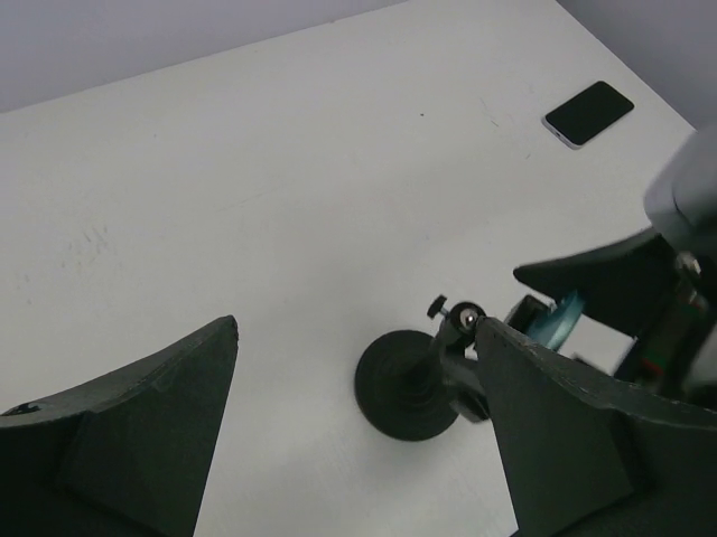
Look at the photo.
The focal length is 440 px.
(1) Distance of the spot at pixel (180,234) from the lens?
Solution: Roughly 0.495 m.
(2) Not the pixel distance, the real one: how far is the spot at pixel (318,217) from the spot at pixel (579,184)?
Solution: Roughly 0.356 m.
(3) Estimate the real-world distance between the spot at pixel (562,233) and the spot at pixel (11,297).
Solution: Roughly 0.626 m.
